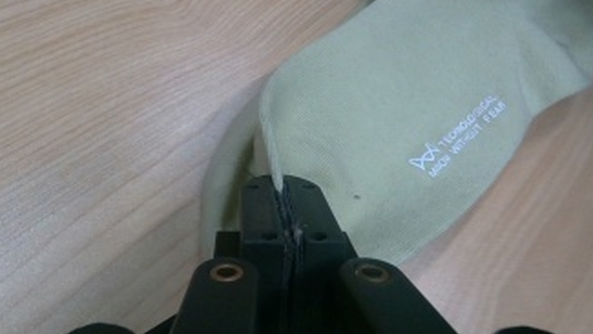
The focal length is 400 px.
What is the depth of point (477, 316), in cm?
14.0
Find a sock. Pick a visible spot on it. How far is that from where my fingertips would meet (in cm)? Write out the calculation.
Where the fingertips would meet: pixel (272, 223), depth ≈ 11.4 cm
Sock: pixel (391, 115), depth ≈ 15.2 cm
Ahead = object depth - fingertip depth = 15.2 - 11.4 = 3.8 cm
Right of the fingertips ≈ 4.9 cm
Down from the fingertips ≈ -3.9 cm
Distance = √(ahead² + right² + down²) = √(3.8² + 4.9² + (-3.9)²) = 7.3 cm
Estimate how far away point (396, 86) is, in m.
0.16
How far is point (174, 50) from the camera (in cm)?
15.5
